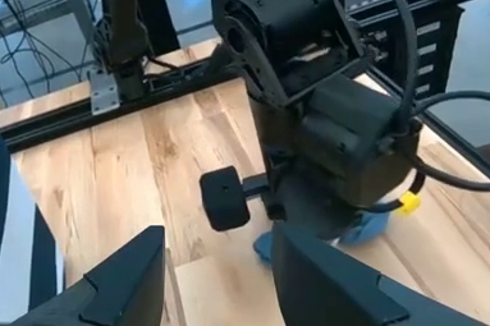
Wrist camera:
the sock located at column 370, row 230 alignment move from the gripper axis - 19cm right and 15cm down.
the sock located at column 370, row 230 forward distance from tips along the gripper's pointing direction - 30cm.
